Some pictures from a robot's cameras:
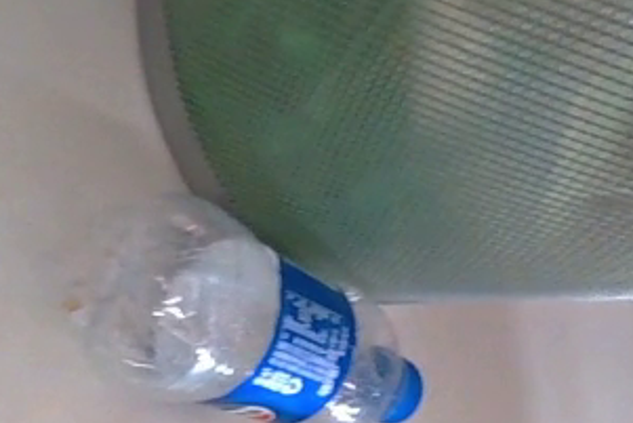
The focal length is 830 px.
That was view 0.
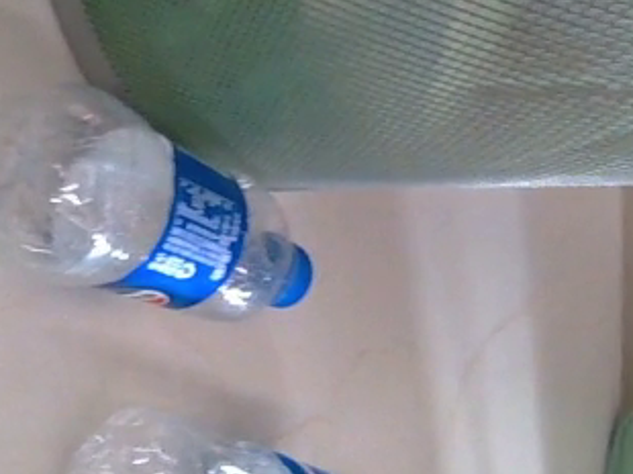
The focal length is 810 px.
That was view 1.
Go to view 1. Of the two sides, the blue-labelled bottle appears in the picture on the left.
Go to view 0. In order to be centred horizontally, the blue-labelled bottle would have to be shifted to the right.
